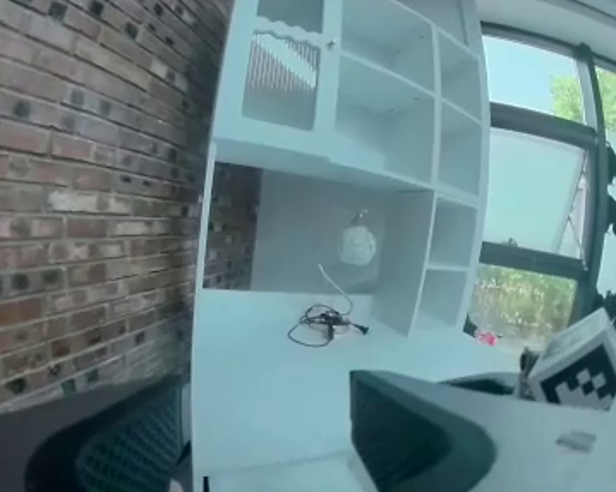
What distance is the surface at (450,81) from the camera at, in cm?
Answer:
Approximately 100.5 cm.
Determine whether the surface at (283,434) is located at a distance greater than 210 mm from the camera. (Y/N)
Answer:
Y
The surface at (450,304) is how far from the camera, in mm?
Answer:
About 997 mm from the camera.
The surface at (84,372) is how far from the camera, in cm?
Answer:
I'd estimate 46.9 cm.
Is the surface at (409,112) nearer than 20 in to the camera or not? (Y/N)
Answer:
N
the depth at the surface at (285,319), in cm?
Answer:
It's 84.7 cm away.
